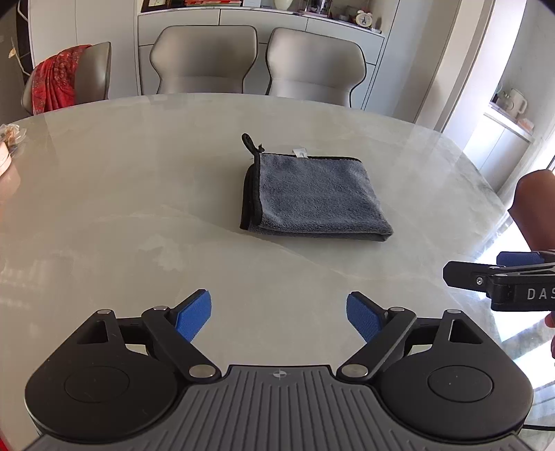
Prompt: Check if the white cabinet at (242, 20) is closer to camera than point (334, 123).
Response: no

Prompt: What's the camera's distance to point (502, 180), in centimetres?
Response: 159.9 cm

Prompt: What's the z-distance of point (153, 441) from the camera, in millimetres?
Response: 34 mm

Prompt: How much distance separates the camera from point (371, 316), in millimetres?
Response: 107 mm

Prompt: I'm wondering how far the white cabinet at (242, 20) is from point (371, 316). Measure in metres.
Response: 1.360 m

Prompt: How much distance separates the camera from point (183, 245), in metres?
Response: 0.308 m

